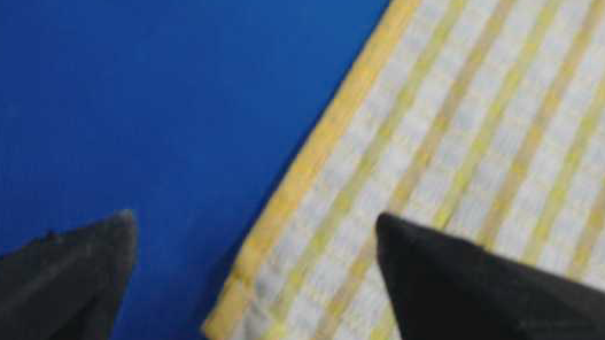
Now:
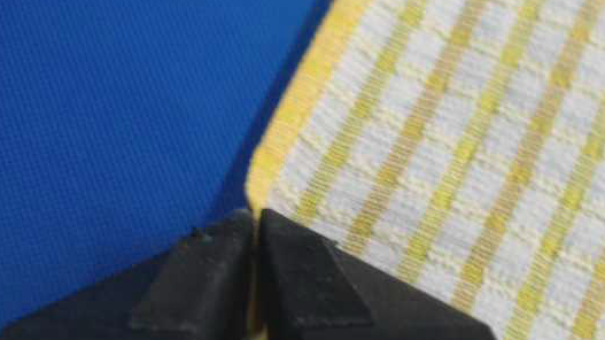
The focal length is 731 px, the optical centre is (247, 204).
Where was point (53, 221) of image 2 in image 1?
hidden
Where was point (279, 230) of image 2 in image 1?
on the gripper
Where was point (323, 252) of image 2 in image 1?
on the gripper
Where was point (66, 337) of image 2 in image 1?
on the gripper
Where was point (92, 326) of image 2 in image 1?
on the gripper
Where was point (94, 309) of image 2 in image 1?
on the gripper
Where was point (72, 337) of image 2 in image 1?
on the gripper
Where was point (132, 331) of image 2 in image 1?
on the gripper
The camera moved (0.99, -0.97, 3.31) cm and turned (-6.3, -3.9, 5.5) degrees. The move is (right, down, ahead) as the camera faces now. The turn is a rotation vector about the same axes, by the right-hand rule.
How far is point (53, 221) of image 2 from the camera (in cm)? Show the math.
In image 1: hidden, so can't triangulate
Depth ≈ 16.7 cm
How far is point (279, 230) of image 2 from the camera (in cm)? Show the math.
In image 1: it moves with the camera, so can't triangulate
Depth ≈ 13.5 cm
